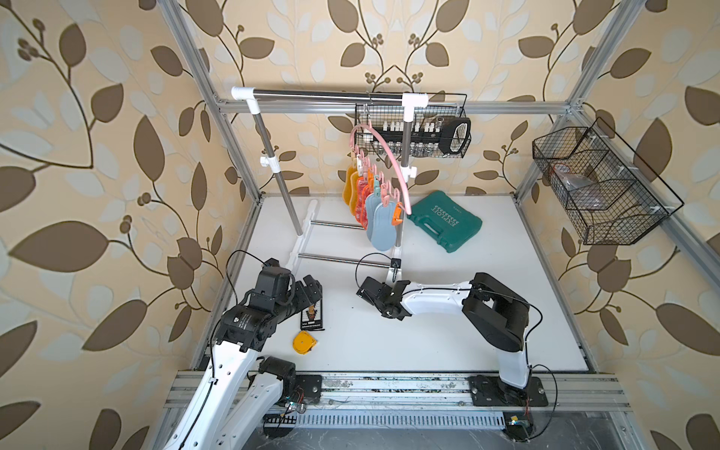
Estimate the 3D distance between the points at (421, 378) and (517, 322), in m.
0.407
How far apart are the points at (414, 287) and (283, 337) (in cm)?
46.0
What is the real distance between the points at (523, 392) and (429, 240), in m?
0.560
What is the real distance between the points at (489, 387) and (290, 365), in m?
0.533
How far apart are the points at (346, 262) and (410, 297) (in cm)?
37.2
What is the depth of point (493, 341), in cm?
50.8
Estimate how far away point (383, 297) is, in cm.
71.7
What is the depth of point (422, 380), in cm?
78.1
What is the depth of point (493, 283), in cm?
52.7
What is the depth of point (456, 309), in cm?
53.4
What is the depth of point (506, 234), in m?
1.094
